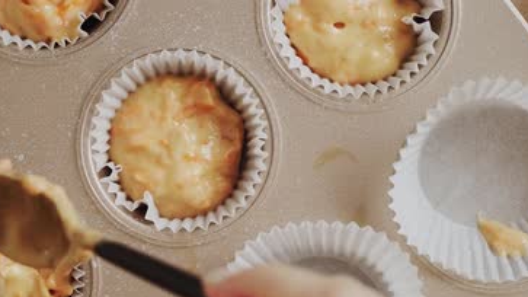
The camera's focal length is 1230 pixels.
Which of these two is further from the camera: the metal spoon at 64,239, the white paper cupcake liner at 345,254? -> Looks like the white paper cupcake liner.
